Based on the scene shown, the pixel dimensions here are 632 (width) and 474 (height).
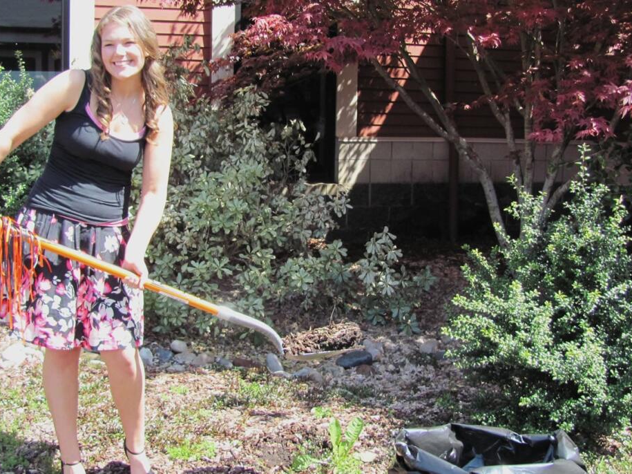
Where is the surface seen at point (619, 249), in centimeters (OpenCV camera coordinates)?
(134, 6, 336)

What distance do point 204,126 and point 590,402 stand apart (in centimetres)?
345

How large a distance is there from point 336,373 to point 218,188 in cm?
146

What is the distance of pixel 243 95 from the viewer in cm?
579

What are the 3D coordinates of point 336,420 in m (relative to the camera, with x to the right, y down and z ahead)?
(0.08, 0.73, 3.00)

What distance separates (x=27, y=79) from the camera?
557 cm

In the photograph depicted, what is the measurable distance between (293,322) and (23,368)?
1781 mm

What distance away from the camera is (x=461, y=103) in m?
8.02

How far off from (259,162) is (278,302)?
101 centimetres

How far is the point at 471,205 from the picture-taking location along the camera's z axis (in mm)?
8468

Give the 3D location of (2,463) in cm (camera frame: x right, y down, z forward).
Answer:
(-126, 91, 301)

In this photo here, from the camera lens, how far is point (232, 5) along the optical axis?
255 inches

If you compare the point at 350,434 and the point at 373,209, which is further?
the point at 373,209

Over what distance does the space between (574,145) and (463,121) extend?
128 centimetres

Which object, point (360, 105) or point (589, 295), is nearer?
point (589, 295)

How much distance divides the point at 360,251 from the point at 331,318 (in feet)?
7.14

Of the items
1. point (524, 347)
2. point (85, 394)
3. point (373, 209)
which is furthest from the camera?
point (373, 209)

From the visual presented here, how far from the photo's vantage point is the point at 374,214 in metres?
8.00

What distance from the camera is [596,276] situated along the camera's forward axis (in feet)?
10.7

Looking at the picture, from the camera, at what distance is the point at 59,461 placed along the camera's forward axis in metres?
3.09

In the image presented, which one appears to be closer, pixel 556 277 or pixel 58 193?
pixel 58 193

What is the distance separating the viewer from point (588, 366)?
3025 mm

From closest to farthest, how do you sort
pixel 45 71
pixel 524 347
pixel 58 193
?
pixel 58 193 → pixel 524 347 → pixel 45 71
